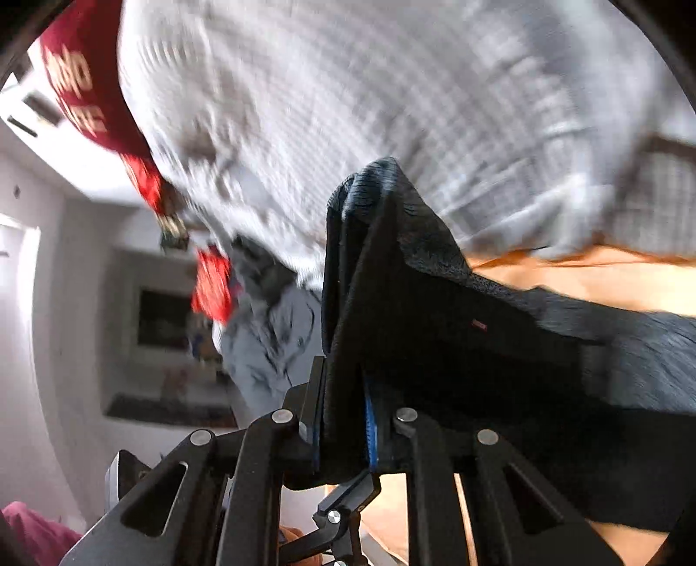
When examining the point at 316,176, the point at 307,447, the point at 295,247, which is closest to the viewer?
the point at 307,447

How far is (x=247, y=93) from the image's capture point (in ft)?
0.563

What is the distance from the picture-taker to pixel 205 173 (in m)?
0.348

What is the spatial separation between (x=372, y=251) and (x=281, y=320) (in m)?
0.622

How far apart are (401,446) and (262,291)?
0.674m

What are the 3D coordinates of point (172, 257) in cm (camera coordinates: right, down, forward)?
(-189.9, -39.9, 251.6)

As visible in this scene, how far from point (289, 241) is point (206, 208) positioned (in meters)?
0.263

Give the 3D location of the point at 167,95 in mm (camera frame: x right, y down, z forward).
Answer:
(-204, -230, 193)

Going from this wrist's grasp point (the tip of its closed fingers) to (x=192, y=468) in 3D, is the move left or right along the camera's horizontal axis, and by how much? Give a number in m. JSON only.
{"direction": "left", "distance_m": 0.039}

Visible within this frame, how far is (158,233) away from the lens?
7.567ft

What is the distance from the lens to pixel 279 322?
0.688 metres

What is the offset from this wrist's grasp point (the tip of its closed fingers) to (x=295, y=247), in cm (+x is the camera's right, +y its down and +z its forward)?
(-8.5, -11.6, 32.5)

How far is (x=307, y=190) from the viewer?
272 millimetres

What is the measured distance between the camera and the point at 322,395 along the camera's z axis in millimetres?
86

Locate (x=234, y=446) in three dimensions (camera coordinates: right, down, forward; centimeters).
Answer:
(-3.2, 4.5, 6.4)

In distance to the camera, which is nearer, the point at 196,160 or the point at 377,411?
the point at 377,411

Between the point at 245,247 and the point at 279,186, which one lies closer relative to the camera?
the point at 279,186

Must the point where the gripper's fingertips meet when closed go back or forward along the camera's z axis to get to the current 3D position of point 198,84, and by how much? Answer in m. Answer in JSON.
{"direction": "forward", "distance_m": 0.044}

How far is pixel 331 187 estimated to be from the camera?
241 mm

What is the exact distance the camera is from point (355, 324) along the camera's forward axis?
9.0cm

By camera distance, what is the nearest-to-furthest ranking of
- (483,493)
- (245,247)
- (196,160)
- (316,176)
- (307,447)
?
(483,493), (307,447), (316,176), (196,160), (245,247)

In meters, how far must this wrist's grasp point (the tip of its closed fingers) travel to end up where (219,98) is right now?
0.263

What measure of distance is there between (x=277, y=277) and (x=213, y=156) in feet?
1.398

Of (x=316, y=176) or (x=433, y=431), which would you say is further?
(x=316, y=176)

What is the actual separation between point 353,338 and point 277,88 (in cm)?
19.0

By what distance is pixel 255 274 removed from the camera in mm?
687

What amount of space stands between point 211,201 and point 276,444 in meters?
0.517
